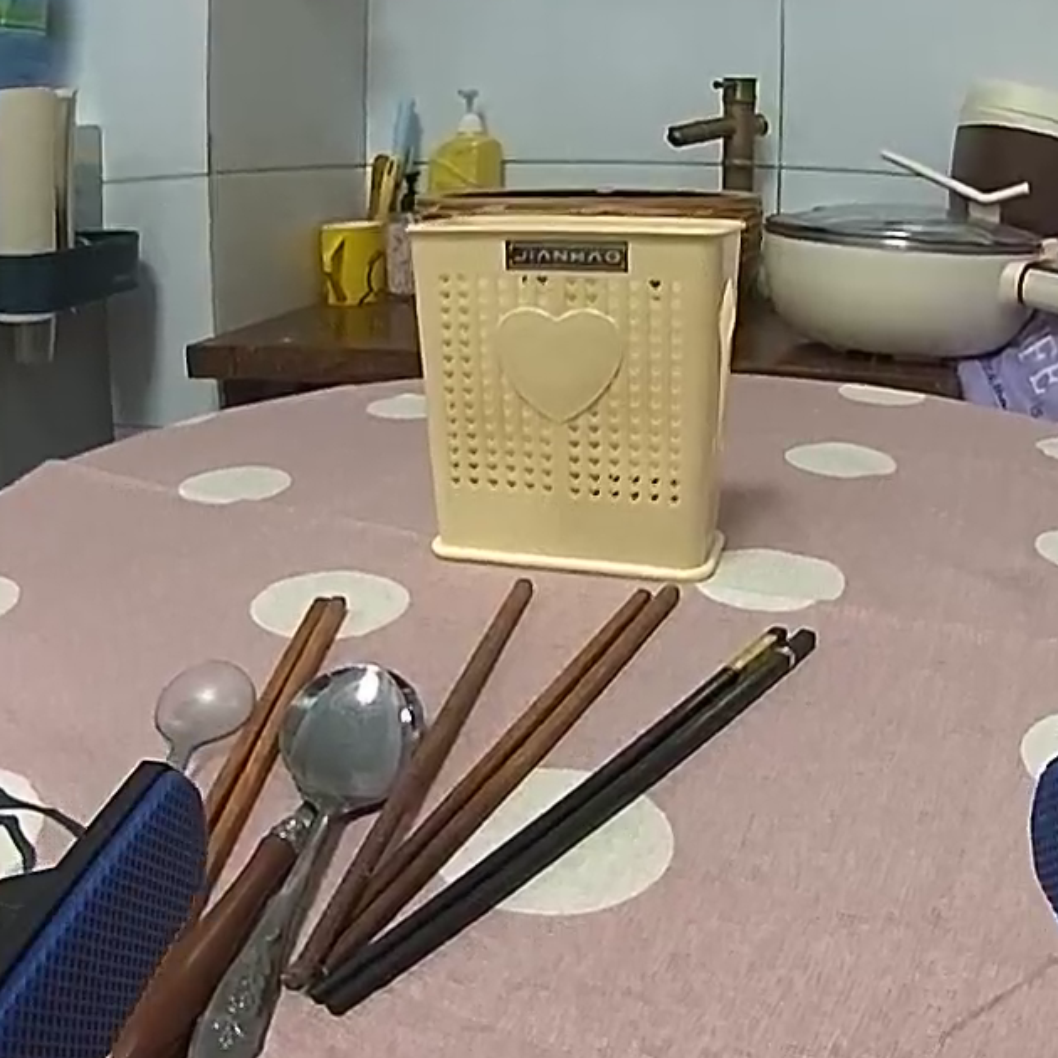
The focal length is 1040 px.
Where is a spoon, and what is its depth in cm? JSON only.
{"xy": [207, 704], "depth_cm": 31.7}
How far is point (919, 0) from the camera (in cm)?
121.6
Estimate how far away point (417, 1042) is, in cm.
20.0
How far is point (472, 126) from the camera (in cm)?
133.0
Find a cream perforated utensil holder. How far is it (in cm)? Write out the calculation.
Location: (571, 341)
Endpoints: (426, 386), (723, 400)
Size in pixels = √((723 - 426)² + (400 - 386)²) = 297 px
Actual size ≈ 13.2 cm
Depth = focal length · actual size / size in pixels = 1040 · 13.2 / 297 = 46.2 cm
